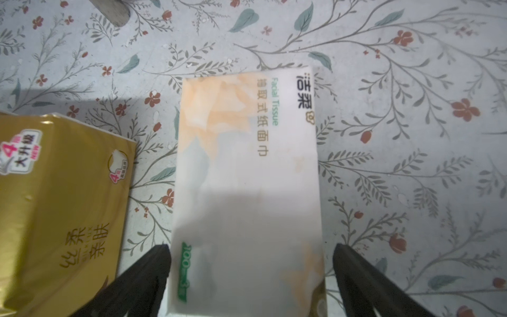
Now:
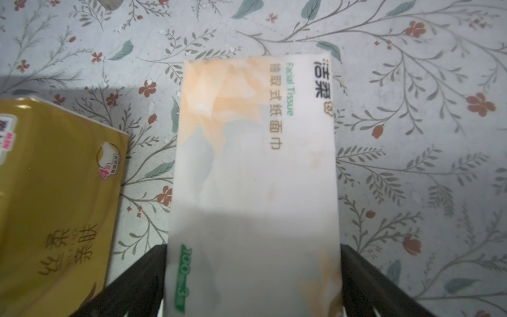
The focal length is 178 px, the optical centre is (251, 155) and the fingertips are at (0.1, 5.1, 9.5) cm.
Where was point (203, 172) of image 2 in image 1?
[200, 177]
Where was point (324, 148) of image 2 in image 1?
[306, 154]
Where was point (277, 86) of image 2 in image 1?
[263, 99]
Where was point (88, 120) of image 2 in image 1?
[100, 131]
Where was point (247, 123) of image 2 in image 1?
[237, 133]
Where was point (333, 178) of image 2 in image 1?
[315, 181]
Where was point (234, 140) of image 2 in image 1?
[227, 150]
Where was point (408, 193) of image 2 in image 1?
[394, 195]
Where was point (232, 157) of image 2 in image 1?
[225, 164]
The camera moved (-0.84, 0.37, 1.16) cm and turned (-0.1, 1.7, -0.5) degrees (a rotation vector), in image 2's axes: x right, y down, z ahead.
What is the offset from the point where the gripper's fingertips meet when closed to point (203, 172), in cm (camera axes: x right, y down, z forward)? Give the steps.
Match in image 1: (200, 177)
Lens distortion: small
With the camera's turn undone = (200, 177) rotated by (0.1, -1.7, 0.5) degrees = (194, 176)
Parallax in x = 194 - 203 = -9 px, too small to triangulate
Depth by eye ≈ 9.1 cm
Right of the camera = (x - centre x) * depth / focal length = (203 - 251) * 9.1 / 178 = -2.5 cm
Down from the camera = (y - centre y) * depth / focal length = (172 - 155) * 9.1 / 178 = 0.9 cm
From the fingertips = (right, down, depth) - fingertips = (-2.5, 0.9, 9.1) - (0.1, 5.1, 9.5) = (-2.6, -4.2, -0.4) cm
Is that point where the fingertips would close? no
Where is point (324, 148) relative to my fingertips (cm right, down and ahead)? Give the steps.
Match in image 1: (306, 154)
Lens distortion: small
With the camera's turn undone = (306, 154) rotated by (0.1, -1.7, 0.5) degrees = (300, 154)
Parallax in x = 300 - 324 = -24 px
Pixels from centre = 300 - 251 = 49 px
Depth = (focal length * move right - pixels from centre * move ahead) / parallax = (178 * (-0.84) - 49 * 1.16) / (-24) = (-149.52 - 56.84) / (-24) = -206.36 / (-24) = 8.6 cm
Right of the camera = (x - centre x) * depth / focal length = (324 - 251) * 8.6 / 178 = 3.5 cm
Down from the camera = (y - centre y) * depth / focal length = (148 - 155) * 8.6 / 178 = -0.3 cm
From the fingertips = (right, down, depth) - fingertips = (3.5, -0.3, 8.6) - (0.1, 5.1, 9.5) = (3.4, -5.4, -0.9) cm
Is that point where the fingertips would close? no
